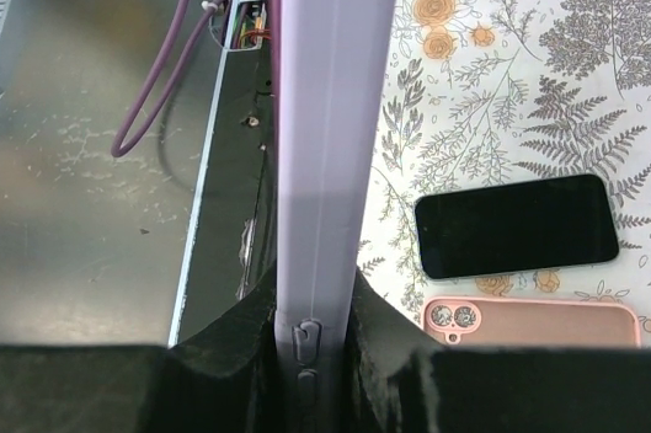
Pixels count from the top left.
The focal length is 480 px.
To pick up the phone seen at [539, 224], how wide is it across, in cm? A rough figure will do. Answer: 7 centimetres
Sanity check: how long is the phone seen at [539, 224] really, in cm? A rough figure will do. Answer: 14 centimetres
